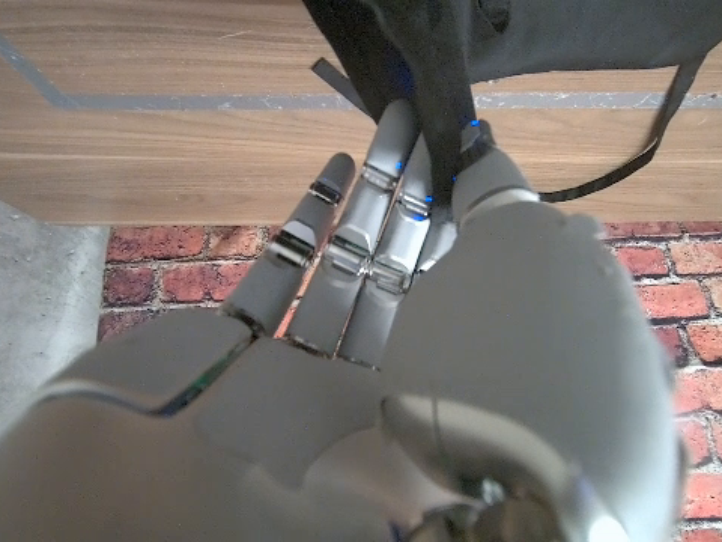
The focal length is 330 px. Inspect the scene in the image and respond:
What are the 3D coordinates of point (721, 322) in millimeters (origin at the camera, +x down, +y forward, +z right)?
(80, 508, 601)

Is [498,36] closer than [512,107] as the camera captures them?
Yes

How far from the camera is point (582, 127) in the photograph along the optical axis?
1.226 feet

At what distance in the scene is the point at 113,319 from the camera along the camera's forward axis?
1.904ft

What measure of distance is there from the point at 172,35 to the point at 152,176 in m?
0.220

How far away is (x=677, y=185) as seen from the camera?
0.477 meters

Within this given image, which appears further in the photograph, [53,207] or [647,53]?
[53,207]

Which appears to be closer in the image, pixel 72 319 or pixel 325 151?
pixel 325 151

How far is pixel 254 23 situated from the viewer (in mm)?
280

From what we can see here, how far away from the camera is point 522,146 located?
0.402 meters

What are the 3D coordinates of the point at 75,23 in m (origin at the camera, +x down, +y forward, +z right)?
(-0.177, 0.285, -0.220)

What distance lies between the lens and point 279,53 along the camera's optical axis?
0.994 feet

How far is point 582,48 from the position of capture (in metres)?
0.264

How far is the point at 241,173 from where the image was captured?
45.8 centimetres

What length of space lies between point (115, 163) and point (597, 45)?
524 millimetres

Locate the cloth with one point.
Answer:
(403,53)

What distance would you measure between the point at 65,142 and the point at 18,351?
301 millimetres

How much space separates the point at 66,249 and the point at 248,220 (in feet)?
0.990
